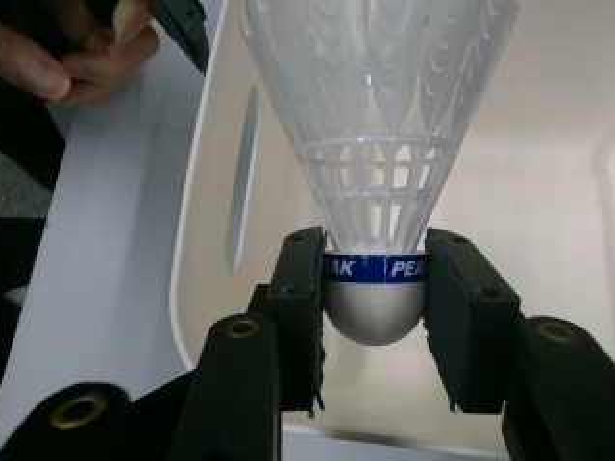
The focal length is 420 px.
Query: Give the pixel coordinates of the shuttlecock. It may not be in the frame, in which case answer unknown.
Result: column 377, row 193
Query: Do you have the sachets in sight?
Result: no
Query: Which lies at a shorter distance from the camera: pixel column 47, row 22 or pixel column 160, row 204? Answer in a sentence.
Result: That would be pixel column 47, row 22.
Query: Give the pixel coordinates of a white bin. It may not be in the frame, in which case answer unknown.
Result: column 598, row 193
